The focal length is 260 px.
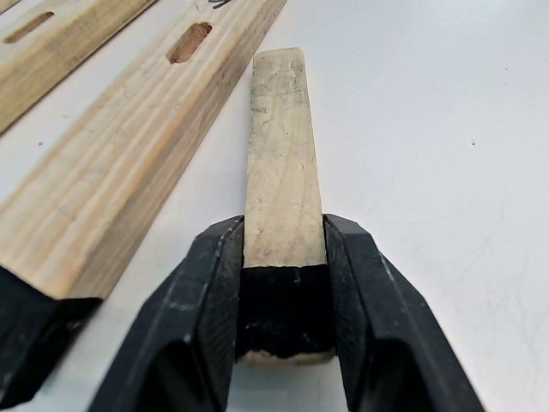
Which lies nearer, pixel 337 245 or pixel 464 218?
pixel 337 245

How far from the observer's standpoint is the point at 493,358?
8.1 centimetres

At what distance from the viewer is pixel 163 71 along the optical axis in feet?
0.427

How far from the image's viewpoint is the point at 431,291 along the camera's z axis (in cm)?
9.2

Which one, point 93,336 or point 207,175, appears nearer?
point 93,336

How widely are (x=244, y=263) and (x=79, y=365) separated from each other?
2.59 inches

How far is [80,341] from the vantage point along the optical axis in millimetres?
90

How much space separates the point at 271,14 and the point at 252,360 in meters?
0.207

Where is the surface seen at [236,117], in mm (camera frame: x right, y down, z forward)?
(-24, -53, 142)

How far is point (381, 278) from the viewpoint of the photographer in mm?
62

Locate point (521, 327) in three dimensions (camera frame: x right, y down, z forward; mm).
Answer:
(79, 37, 84)

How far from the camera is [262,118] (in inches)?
4.67

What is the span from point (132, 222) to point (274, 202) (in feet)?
0.181

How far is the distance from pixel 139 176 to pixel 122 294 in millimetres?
45

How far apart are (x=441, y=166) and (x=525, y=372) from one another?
80 millimetres

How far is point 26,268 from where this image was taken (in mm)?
80

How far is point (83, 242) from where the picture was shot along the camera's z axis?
0.085 m

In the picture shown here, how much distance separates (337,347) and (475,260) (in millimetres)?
66

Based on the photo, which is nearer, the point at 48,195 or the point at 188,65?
the point at 48,195

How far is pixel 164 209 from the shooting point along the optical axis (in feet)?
0.381

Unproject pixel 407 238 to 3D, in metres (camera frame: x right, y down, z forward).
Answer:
(0.050, 0.009, 0.102)
